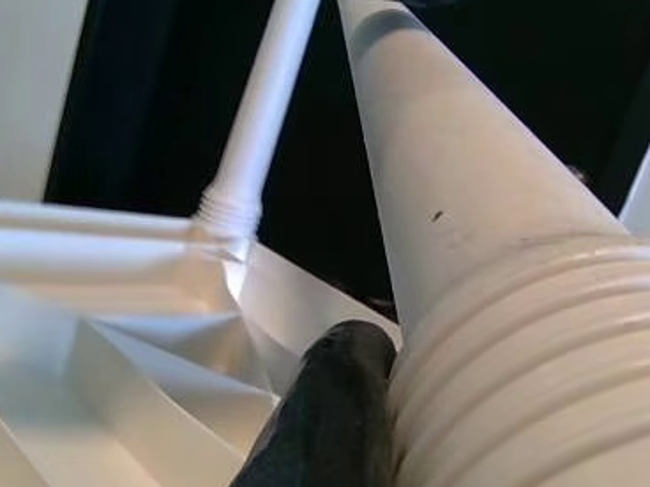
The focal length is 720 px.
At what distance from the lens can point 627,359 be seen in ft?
0.192

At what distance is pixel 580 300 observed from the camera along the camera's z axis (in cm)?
6.5

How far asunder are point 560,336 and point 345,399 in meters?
0.021

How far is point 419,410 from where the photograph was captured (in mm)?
69

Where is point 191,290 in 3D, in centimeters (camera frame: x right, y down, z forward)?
(-10.0, 3.5, 54.1)

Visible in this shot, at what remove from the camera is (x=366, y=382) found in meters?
0.073

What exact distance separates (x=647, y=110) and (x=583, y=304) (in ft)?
2.078

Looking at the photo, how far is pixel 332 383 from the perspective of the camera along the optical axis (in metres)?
0.072

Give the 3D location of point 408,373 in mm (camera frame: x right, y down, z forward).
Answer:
(9, 14, 74)

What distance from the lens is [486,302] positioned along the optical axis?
7.1 cm

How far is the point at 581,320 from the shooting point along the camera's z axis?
63 mm

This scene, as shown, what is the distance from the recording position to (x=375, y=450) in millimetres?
64

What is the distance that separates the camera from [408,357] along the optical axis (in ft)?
0.251

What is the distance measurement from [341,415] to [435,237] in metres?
0.042

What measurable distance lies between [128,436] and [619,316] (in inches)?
10.65

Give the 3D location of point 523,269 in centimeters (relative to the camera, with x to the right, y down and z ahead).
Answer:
(2.0, 0.3, 7.2)
